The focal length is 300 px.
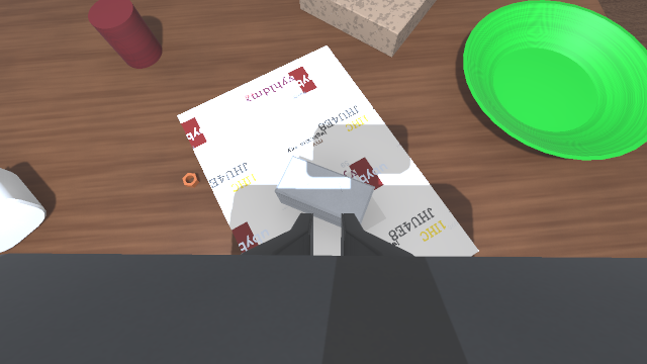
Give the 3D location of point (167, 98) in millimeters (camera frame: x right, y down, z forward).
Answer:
(-130, -70, 252)

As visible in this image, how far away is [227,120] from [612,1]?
5.860 ft

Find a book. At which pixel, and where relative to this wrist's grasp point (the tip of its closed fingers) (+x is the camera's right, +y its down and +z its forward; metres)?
(321, 134), offset (-0.003, -0.060, 0.107)

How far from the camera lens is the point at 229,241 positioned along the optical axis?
0.21 m

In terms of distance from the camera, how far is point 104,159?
234 millimetres

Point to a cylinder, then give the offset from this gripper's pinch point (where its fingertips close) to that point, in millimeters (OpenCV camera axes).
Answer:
[126,33], offset (-152, -138, 110)

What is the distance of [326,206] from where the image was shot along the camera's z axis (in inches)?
7.04

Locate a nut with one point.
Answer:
(188, 177)

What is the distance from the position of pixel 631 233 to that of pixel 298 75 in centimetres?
26.7

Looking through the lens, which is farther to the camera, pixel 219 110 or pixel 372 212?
pixel 219 110

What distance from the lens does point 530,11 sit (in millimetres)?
251

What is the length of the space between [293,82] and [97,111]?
0.538 ft

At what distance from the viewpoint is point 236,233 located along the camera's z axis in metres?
0.20

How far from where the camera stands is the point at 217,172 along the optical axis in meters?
0.22

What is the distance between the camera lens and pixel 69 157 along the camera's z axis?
0.23m

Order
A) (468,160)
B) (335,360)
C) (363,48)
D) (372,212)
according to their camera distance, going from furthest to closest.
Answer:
(363,48) → (468,160) → (372,212) → (335,360)

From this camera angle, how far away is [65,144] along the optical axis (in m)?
0.24

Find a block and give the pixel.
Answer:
(322, 191)

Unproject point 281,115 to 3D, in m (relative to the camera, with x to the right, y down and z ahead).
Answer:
(-0.033, -0.052, 0.234)

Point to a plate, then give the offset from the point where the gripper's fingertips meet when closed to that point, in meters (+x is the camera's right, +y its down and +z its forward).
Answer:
[561, 79], offset (0.193, -0.108, 0.126)

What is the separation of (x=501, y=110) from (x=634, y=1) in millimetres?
1692

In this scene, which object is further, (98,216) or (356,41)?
(356,41)
